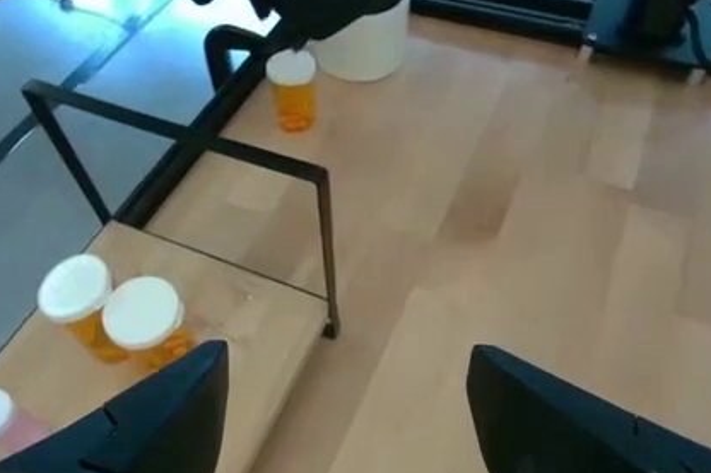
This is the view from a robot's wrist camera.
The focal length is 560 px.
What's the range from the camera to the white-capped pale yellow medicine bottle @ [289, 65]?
51.2 centimetres from the camera.
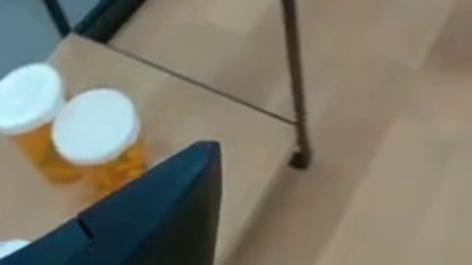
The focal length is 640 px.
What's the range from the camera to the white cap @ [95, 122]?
34.9 centimetres from the camera.
